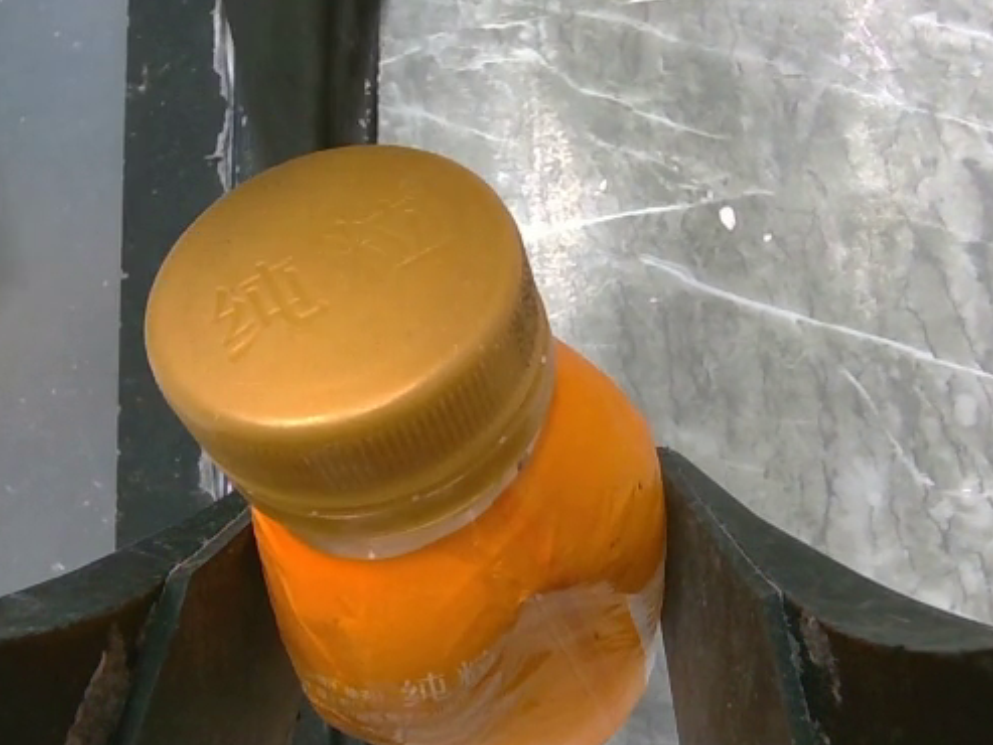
### Give your best guess for how wide the cap located at (347, 331) is. Measure in cm.
4 cm

